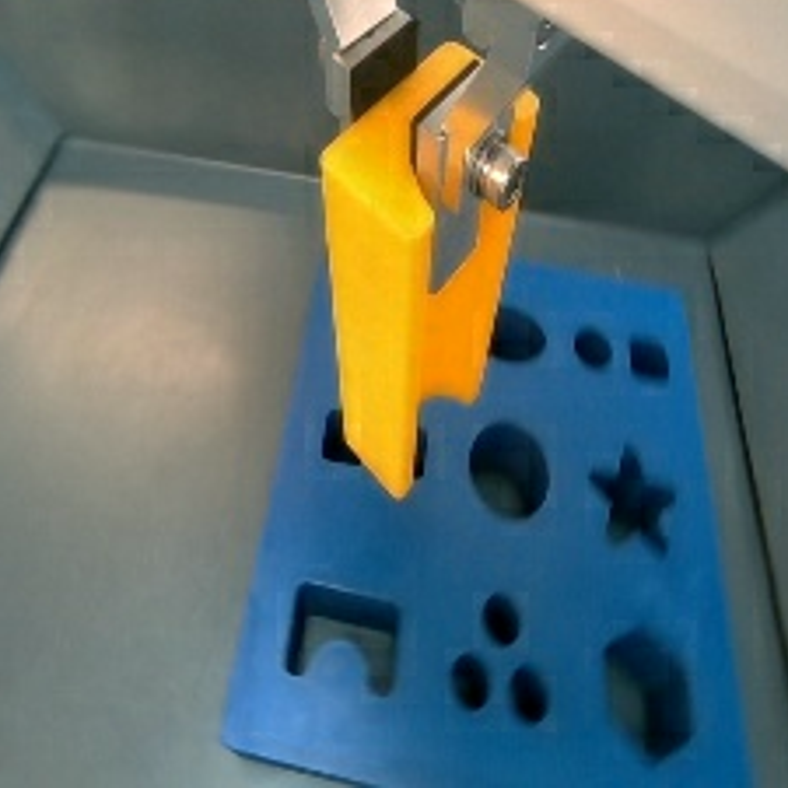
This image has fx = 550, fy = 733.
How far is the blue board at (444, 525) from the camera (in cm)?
28.3
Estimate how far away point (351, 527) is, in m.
0.28
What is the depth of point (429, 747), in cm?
23.6
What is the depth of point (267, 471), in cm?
34.2
